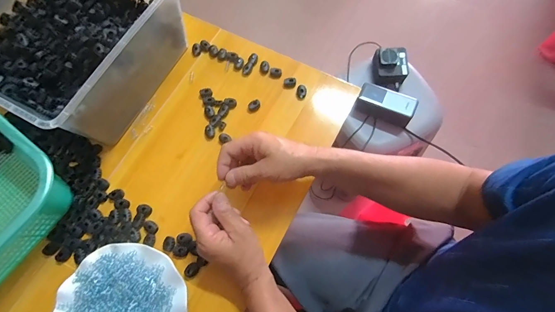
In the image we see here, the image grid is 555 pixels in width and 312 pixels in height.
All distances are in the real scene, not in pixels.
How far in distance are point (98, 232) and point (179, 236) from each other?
12.7 centimetres

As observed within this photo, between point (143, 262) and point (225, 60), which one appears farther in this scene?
point (225, 60)

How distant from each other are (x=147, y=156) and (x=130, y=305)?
224mm

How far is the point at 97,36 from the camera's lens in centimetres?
48.2

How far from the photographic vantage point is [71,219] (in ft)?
1.532

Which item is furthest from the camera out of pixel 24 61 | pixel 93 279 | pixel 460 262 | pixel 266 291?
pixel 24 61

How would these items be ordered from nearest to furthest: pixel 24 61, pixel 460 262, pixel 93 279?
pixel 460 262, pixel 93 279, pixel 24 61

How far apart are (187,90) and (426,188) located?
41.9 centimetres

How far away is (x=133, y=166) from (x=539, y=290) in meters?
0.519

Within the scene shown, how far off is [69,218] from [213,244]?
0.264 meters

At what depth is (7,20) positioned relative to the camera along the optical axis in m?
0.501

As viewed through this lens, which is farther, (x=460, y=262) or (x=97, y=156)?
(x=97, y=156)

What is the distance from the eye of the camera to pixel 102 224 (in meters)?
0.459

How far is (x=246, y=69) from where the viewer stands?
1.787 feet

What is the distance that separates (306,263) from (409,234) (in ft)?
0.600

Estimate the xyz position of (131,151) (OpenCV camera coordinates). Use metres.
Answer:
(-0.246, -0.008, 0.504)

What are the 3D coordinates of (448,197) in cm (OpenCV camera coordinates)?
(22.2, 5.4, 38.8)

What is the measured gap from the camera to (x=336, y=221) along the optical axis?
0.566 m

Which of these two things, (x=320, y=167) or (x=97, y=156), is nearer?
(x=320, y=167)

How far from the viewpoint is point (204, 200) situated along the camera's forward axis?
400mm

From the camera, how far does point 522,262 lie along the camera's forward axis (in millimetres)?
255

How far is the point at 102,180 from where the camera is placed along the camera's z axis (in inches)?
19.20

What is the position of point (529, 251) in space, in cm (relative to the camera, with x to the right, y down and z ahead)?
(21.1, 8.0, 25.1)
